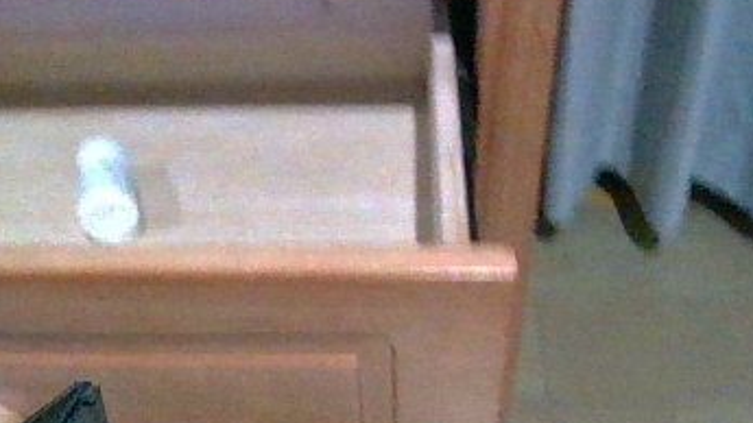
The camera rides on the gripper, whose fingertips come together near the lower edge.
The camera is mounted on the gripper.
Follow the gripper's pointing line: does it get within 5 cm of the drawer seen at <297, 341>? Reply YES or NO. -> NO
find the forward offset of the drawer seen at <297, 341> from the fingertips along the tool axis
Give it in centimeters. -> 15.7
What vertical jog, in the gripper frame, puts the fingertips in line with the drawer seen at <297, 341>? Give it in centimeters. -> down: 11.1
